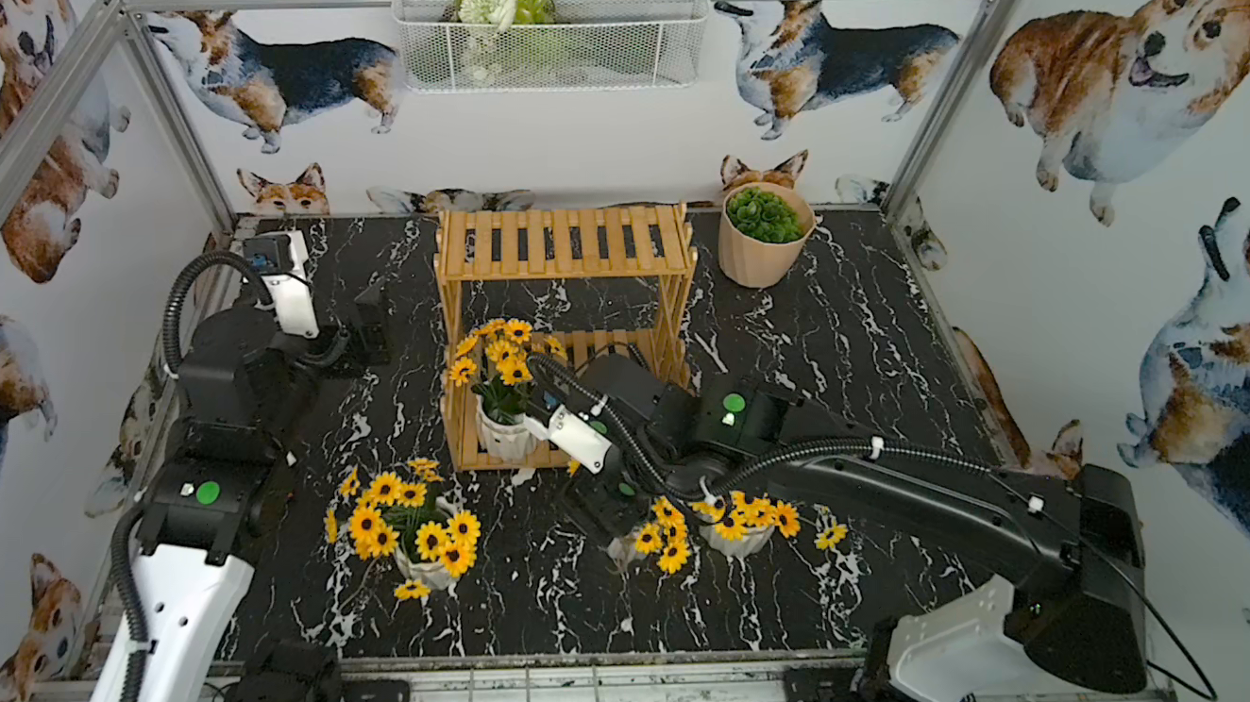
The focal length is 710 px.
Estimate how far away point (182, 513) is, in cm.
47.4
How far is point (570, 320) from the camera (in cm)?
110.3
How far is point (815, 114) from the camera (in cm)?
114.1
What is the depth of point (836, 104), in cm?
112.3
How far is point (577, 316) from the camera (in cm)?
110.8
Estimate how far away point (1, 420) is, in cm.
73.6
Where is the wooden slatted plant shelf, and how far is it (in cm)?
(624, 242), 82.2 cm
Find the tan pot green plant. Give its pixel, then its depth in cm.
(764, 227), 106.4 cm
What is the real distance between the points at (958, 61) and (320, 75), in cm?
95.4
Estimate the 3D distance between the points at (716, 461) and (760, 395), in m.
0.063
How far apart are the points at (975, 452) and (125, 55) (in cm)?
128.5
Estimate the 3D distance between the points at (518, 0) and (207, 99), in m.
0.548
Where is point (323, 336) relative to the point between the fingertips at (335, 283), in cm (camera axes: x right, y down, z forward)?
1.6, 4.4, -9.5
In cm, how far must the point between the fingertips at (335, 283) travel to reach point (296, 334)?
10.7
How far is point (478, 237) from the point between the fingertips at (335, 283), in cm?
19.0
